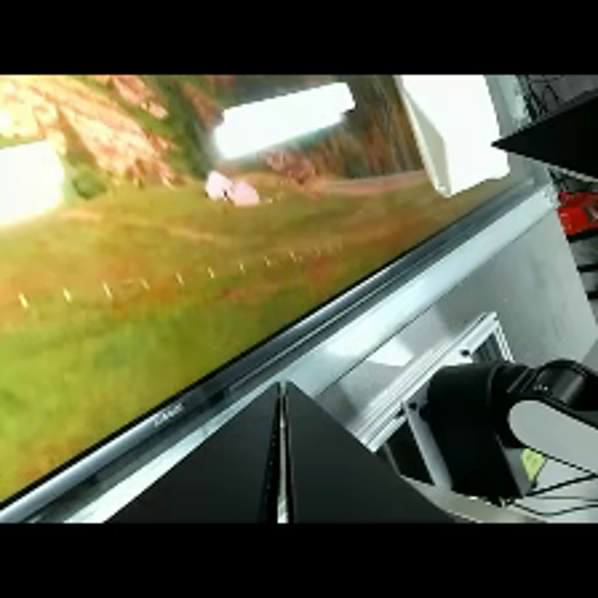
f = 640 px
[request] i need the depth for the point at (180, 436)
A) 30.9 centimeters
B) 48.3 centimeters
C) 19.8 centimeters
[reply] B)
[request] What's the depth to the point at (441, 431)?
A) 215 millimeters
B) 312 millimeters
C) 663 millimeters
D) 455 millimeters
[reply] C)
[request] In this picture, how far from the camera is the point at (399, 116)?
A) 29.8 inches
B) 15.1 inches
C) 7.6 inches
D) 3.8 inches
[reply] A)
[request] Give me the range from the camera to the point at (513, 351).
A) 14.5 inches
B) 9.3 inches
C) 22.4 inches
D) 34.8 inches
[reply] D)
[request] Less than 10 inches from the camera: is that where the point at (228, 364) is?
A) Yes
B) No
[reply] B)
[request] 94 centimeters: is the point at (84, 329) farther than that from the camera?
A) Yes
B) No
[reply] B)
